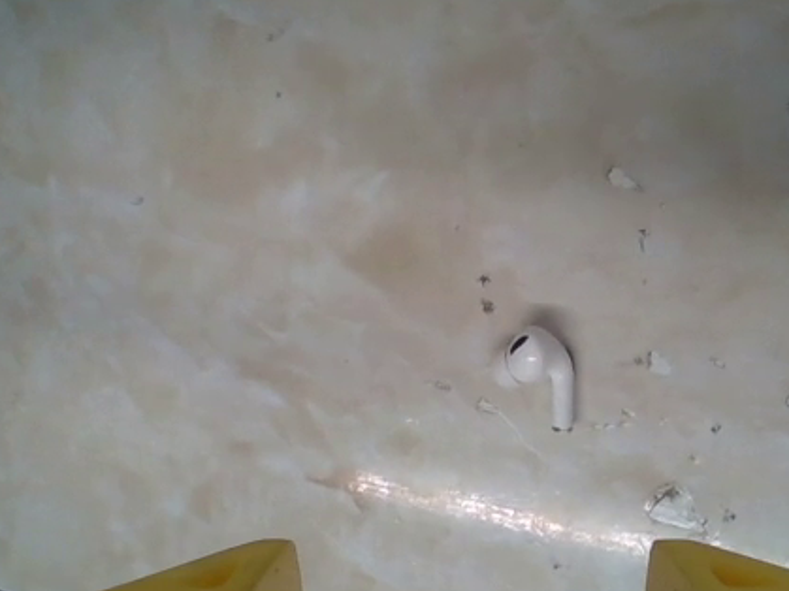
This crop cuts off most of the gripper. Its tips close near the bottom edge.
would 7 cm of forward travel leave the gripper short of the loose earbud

yes

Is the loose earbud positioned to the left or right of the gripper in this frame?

right

